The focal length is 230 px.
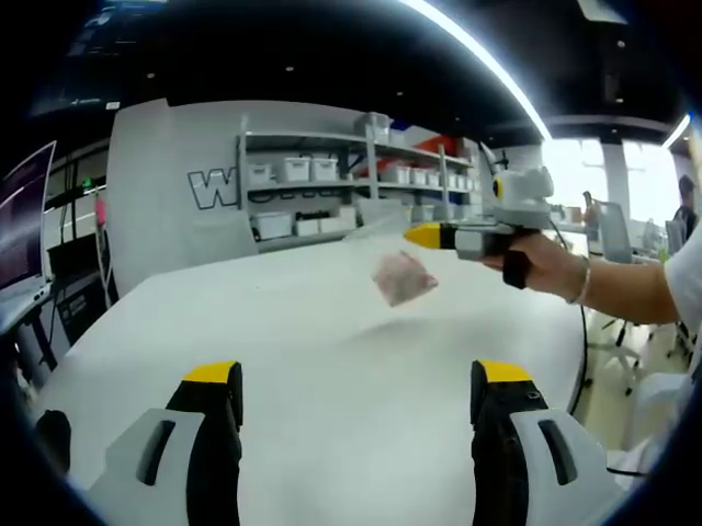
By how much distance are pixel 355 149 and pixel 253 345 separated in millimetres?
2805

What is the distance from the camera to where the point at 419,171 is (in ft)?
9.87

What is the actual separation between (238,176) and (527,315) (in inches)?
107.11

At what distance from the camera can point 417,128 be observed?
11.354 feet

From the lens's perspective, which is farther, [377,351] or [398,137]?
[398,137]

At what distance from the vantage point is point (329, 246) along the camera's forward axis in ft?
3.97

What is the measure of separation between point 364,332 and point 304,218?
7.526 ft

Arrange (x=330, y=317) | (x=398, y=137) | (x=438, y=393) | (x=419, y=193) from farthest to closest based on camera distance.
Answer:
(x=419, y=193) → (x=398, y=137) → (x=330, y=317) → (x=438, y=393)

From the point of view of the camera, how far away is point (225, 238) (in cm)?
124.0

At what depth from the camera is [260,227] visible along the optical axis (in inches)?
87.43

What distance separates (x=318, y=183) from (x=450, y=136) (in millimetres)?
3287

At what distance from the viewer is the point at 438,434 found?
5.38 inches

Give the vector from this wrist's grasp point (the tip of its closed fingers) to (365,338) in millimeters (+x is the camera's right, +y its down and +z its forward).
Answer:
(15, 50, 178)

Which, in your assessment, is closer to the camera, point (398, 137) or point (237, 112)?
point (237, 112)

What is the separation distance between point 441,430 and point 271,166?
2491mm

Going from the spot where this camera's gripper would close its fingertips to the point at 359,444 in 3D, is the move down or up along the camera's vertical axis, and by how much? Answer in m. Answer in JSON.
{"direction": "down", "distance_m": 0.087}

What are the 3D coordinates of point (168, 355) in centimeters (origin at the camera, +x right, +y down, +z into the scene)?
(-27.8, 13.6, 23.9)

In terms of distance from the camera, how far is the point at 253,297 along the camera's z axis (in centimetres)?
48.6

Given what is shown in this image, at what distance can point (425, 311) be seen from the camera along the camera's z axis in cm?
36.4

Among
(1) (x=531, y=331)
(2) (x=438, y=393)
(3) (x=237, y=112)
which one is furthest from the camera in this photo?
(3) (x=237, y=112)

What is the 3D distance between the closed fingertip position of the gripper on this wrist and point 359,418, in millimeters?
91

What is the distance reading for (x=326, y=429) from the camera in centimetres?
15.5

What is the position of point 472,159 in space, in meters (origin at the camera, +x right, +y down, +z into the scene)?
(2.346, -2.118, 3.940)

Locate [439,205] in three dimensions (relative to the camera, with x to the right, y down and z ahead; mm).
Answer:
(1332, -941, 3486)

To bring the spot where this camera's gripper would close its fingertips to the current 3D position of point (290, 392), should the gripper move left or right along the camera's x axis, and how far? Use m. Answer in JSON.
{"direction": "left", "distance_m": 0.064}

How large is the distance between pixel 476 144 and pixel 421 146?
5.860 feet

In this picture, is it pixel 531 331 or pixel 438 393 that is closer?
pixel 438 393
